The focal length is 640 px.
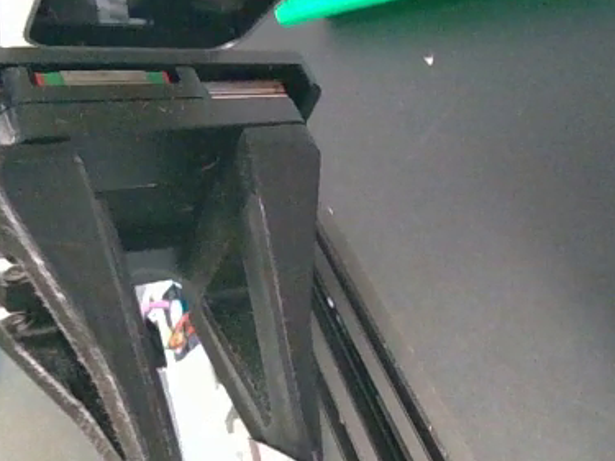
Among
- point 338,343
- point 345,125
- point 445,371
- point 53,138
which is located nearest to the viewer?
point 53,138

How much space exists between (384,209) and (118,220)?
0.243 m

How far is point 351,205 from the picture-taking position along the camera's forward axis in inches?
16.27

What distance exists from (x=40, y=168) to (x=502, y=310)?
0.240 metres

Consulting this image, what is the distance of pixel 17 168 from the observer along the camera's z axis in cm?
12.1

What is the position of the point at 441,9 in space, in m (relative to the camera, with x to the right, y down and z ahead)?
(0.088, -0.144, 0.434)

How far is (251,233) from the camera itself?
151 mm

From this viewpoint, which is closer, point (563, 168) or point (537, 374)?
point (537, 374)

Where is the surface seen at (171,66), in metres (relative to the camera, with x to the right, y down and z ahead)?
(-0.032, -0.038, 0.154)

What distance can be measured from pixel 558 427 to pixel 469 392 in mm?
46

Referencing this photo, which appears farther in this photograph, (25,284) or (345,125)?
(345,125)

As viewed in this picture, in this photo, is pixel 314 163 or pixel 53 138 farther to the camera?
pixel 314 163

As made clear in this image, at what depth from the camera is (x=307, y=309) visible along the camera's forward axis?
0.476 ft

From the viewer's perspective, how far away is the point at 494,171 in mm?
346

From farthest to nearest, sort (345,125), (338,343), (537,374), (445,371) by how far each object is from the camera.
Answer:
(345,125)
(338,343)
(445,371)
(537,374)

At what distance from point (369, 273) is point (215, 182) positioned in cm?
22.3

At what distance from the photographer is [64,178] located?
12.5cm

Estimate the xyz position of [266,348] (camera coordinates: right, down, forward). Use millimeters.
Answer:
(-10, 28, 149)

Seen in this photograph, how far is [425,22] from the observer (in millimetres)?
440

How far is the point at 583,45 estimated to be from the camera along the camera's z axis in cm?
34.3

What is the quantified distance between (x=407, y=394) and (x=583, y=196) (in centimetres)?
12.8

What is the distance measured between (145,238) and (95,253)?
0.054 m

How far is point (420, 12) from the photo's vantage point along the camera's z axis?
44.7 cm
